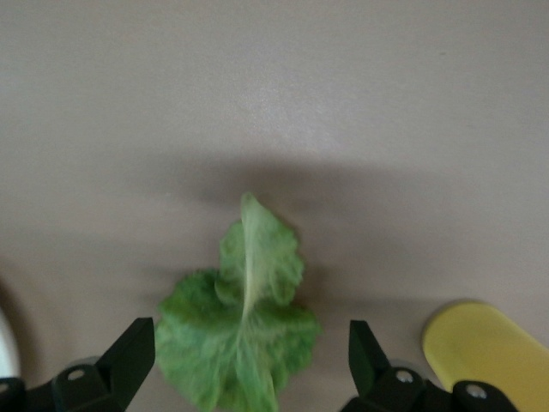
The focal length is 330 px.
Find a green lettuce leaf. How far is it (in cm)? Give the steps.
Location: (233, 338)
Endpoints: (191, 275), (307, 364)
Size in the image = √((307 - 191)² + (364 - 275)²) = 146 px
Real size ≈ 10.9 cm
Distance = focal length · real size / size in the image = 330 · 10.9 / 146 = 24.6 cm
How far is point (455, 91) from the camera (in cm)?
21.4
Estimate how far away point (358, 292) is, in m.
0.24
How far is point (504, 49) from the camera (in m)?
0.21
